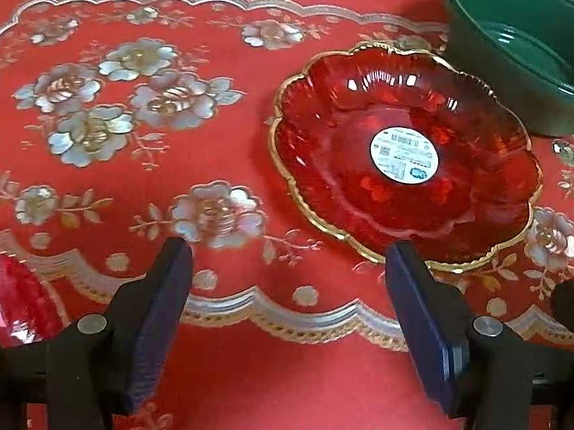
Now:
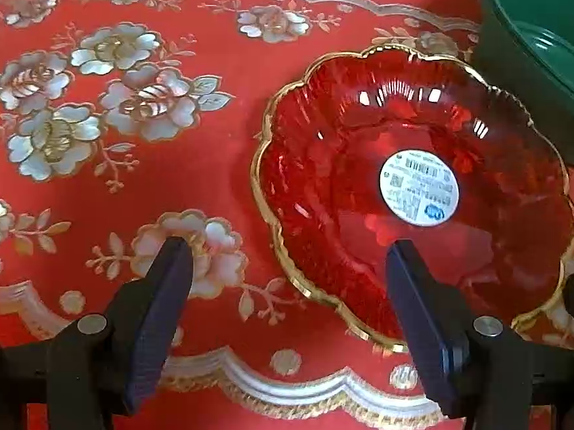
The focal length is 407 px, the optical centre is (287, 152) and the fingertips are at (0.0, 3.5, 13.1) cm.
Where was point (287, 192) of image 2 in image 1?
[298, 161]
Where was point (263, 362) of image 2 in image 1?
[286, 297]
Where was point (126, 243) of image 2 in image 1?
[163, 210]
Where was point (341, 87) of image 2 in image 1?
[333, 78]
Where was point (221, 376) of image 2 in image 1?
[252, 311]
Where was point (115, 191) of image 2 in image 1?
[150, 170]
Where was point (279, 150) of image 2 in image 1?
[288, 128]
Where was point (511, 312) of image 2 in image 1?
[489, 243]
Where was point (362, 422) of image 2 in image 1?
[375, 344]
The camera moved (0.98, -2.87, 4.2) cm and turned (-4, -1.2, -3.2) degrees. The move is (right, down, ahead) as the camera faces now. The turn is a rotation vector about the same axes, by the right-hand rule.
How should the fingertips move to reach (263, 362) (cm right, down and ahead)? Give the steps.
Match in image 1: (286, 297)
Lens distortion: too large to triangulate
Estimated depth ~ 14.9 cm
Right of the camera ~ -1.0 cm
Down from the camera ~ 8.5 cm
Offset = (right, down, depth) - fingertips = (-1.0, 8.5, 14.9) - (0.0, 3.5, 13.1) = (-1.0, 5.0, 1.8) cm
Would the fingertips close on that exact spot? no
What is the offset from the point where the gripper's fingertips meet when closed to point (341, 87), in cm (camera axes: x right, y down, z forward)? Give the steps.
Match in image 1: (333, 78)
Lens distortion: small
Without the rotation = (333, 78) rotated by (4, 1.2, 3.2) degrees = (347, 51)
Shift in y = 51 - 87 = -36 px
Pixels from centre = 51 - 152 = -101 px
Depth = (focal length * move down - pixels from centre * move ahead) / shift = (407 * (-2.87) - (-101) * 4.2) / (-36) = (-1168.09 - (-424.2)) / (-36) = -743.89 / (-36) = 20.7 cm
Right of the camera = (x - centre x) * depth / focal length = (341 - 287) * 20.7 / 407 = 2.7 cm
Down from the camera = (y - centre y) * depth / focal length = (87 - 152) * 20.7 / 407 = -3.3 cm
Offset = (right, down, depth) - fingertips = (2.7, -3.3, 20.7) - (0.0, 3.5, 13.1) = (2.7, -6.8, 7.6) cm
Would the fingertips close on that exact spot? no
